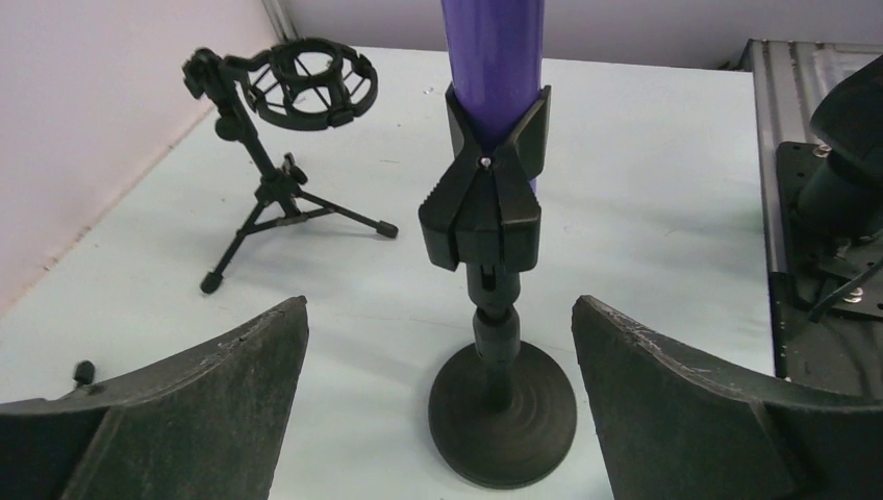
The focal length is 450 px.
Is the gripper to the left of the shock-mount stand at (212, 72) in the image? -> No
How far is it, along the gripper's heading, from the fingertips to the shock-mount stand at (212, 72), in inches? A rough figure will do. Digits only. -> 9
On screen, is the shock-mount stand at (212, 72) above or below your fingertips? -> Above
